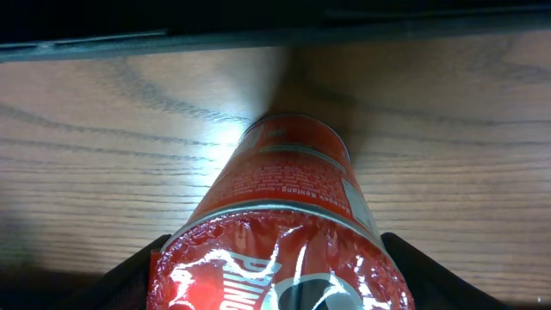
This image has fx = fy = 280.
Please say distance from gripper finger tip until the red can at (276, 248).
1.3 in
